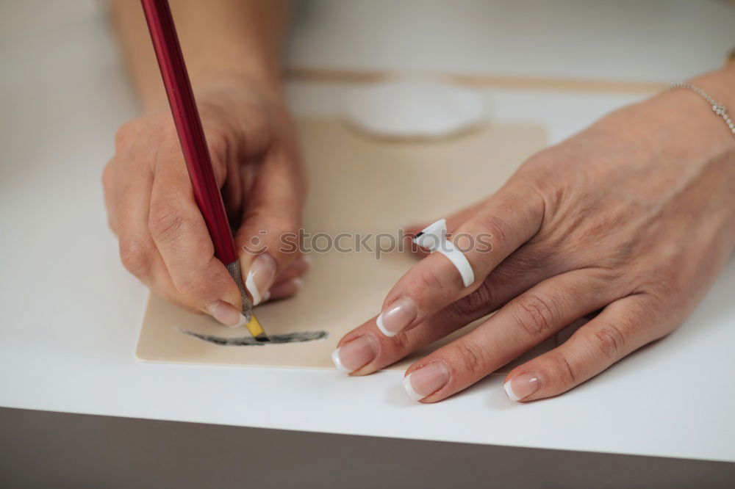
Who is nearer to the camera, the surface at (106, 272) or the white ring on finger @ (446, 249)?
That's the white ring on finger @ (446, 249).
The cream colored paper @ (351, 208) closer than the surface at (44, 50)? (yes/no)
yes
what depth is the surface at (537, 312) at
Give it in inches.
Depth: 13.4 in.
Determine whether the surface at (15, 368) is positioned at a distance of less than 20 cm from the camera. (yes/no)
no
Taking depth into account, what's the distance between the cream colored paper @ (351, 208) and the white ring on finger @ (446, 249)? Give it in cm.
About 9.1 cm.
